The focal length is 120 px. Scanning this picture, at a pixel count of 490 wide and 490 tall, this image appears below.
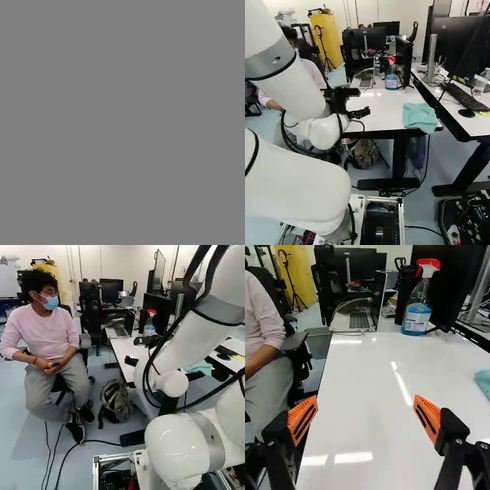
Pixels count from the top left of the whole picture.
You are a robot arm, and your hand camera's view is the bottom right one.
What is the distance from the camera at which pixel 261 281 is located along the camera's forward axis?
581mm

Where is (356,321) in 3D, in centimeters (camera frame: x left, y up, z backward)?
(5.9, 24.2, -65.6)

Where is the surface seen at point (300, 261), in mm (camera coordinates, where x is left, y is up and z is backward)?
(1542, 2445, -2807)

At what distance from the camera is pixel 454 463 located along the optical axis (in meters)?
0.09

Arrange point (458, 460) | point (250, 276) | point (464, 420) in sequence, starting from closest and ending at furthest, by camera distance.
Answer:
point (458, 460) < point (464, 420) < point (250, 276)

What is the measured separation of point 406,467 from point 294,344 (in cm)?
62.1

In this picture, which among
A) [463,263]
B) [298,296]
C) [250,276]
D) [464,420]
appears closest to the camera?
[464,420]

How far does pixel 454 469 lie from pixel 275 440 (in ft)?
0.47

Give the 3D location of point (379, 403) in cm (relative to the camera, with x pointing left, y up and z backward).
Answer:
(-2.7, -8.1, -26.7)

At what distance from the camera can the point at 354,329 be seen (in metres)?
0.58

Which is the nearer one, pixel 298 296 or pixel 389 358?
pixel 389 358

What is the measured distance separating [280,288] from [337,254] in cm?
239.7

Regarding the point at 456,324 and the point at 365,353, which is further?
the point at 456,324

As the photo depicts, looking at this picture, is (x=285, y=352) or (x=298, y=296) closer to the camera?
(x=285, y=352)

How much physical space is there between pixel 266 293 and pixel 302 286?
341.6 cm

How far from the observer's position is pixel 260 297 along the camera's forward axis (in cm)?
53.3

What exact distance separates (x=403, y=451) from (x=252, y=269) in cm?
92.6

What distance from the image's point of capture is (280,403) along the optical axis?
50.8 centimetres

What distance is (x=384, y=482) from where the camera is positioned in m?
0.16

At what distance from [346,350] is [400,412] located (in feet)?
0.94

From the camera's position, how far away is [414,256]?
67.0 cm

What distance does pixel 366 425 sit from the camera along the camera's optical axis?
227 mm

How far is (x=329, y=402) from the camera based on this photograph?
0.869 ft
